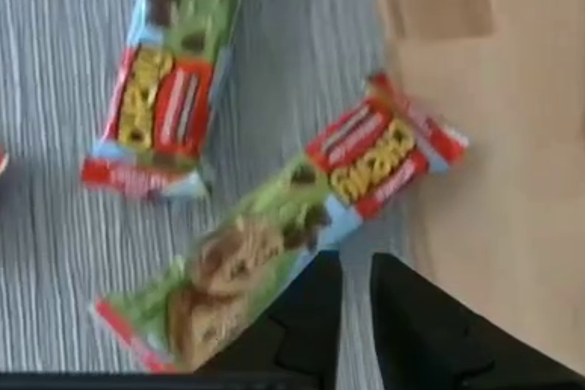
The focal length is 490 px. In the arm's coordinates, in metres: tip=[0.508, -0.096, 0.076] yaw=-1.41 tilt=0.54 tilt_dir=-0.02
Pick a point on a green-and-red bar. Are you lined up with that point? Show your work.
Green-and-red bar: at (283, 225)
Spot straight below the gripper: (328, 281)
Gap right in the image ≈ -0.017 m
Gap up in the image ≈ 0.017 m
Image right, in the arm's axes = (cos(yaw), sin(yaw)) = (cos(-1.41), sin(-1.41)) = (0.160, -0.987)
Image up, in the arm's axes = (-sin(yaw), cos(yaw)) = (0.987, 0.160)
Move = gap right * image right + gap up * image up = -0.017 * (0.160, -0.987) + 0.017 * (0.987, 0.160) = (0.014, 0.019) m
Goal = tip + move = (0.508, -0.096) + (0.014, 0.019) = (0.522, -0.077) m
Distance to move = sqrt(0.014^2 + 0.019^2) = 0.024 m
Lined up (within 0.02 m)? 0.024 >= 0.02, so no
